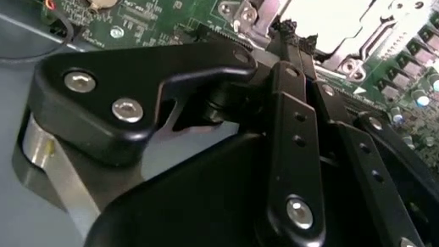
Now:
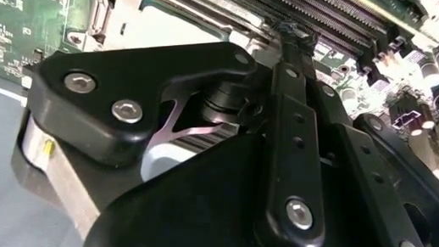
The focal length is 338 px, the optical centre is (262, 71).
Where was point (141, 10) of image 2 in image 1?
out of view
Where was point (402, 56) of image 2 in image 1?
out of view
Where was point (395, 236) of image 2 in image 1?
on the gripper
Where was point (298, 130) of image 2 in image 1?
on the gripper
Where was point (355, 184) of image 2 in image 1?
on the gripper
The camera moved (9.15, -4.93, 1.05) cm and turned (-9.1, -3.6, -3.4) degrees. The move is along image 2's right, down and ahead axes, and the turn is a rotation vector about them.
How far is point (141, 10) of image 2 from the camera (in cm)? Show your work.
Same point in image 1: out of view, so can't triangulate
Depth by eye ≈ 15.0 cm
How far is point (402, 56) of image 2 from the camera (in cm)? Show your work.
Same point in image 1: out of view, so can't triangulate
Depth by eye ≈ 13.6 cm
